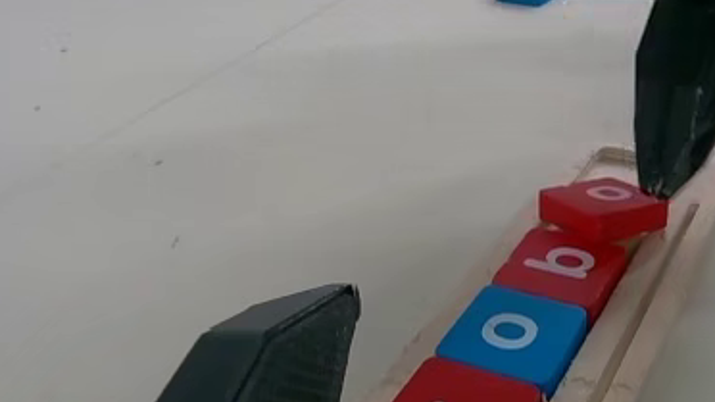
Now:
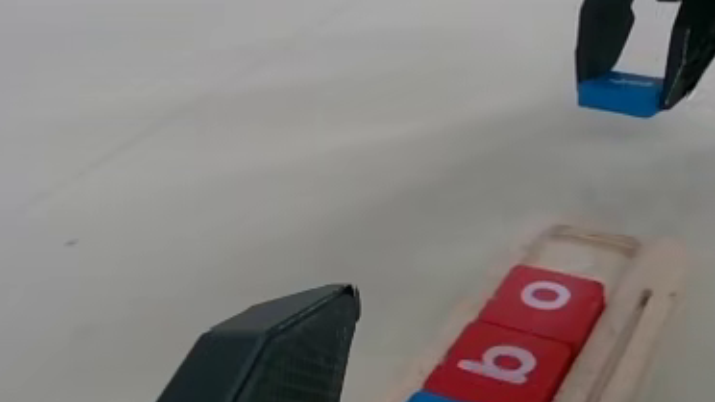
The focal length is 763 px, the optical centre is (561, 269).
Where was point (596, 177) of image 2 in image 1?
hidden
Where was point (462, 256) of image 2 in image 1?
[514, 175]
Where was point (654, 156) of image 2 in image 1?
hidden
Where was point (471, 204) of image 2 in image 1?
[524, 130]
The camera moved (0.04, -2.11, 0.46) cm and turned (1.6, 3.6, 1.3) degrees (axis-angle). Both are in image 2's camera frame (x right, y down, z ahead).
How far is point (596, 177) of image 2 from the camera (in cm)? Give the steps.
Same point in image 1: hidden, so can't triangulate
Estimated depth ~ 32.1 cm
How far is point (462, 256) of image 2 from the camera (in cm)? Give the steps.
Same point in image 1: (514, 175)
Lens distortion: small
Without the rotation = (514, 175) rotated by (-1.6, -3.6, -1.3) degrees = (464, 198)
Parallax in y = 198 - 256 = -58 px
Pixels from centre = 198 - 269 = -71 px
Depth = (focal length * move down - pixels from centre * move ahead) / parallax = (763 * (-2.11) - (-71) * 0.46) / (-58) = (-1609.93 - (-32.66)) / (-58) = -1577.27 / (-58) = 27.2 cm
